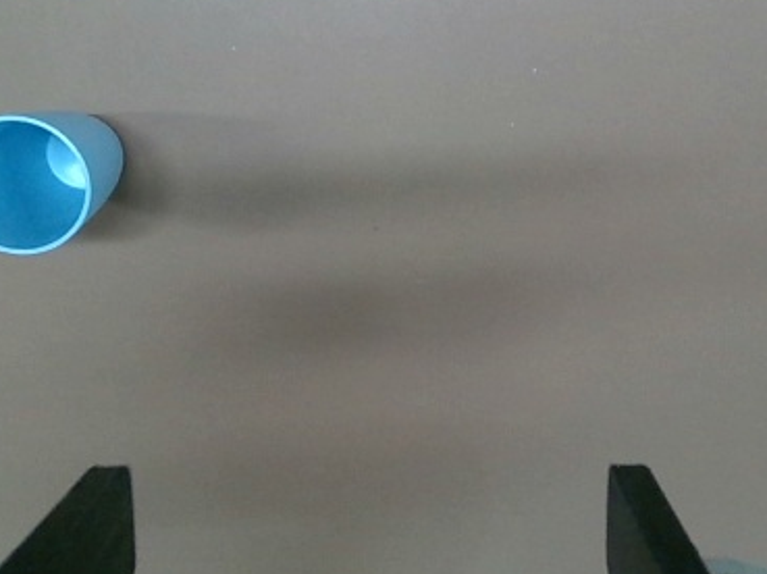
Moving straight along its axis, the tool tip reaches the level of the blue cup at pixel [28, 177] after 347 millimetres.
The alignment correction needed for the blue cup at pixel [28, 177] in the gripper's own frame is 241 millimetres left and 32 millimetres up.
